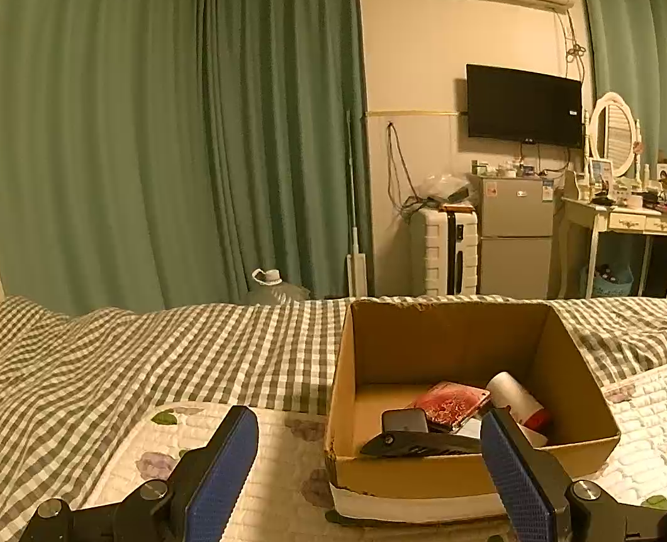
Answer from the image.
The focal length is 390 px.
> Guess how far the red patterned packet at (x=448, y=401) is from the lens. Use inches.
14.3
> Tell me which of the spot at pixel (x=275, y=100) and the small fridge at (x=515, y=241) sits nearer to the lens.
small fridge at (x=515, y=241)
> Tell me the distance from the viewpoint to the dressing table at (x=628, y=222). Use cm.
160.9
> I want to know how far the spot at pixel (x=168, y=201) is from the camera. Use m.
1.723
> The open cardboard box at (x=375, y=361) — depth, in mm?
416
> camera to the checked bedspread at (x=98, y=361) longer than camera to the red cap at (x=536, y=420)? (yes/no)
yes
